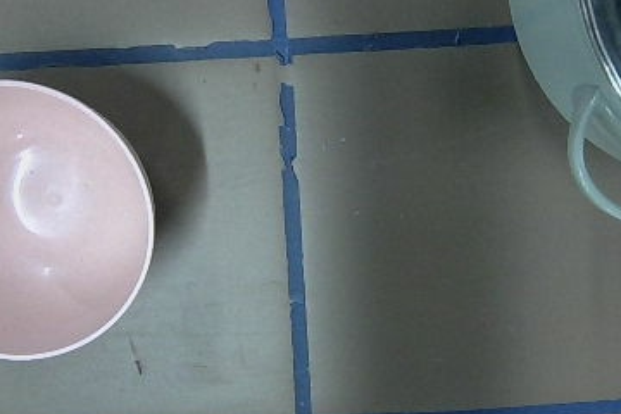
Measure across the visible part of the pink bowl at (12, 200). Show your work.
Physical span ≈ 14.9 cm
Edge pixels: (11, 81), (11, 357)
Span in pixels = 357 - 81 = 276 px
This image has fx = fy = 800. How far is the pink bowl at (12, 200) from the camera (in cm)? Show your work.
Distance from the camera = focal length * physical span / span in pixels = 800 * 14.9 / 276 = 43.2 cm
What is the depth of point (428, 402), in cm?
50.7
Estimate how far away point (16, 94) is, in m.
0.416
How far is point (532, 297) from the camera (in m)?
0.495
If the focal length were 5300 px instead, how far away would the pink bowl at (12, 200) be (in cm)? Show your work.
Distance from the camera = focal length * physical span / span in pixels = 5300 * 14.9 / 276 = 286.1 cm
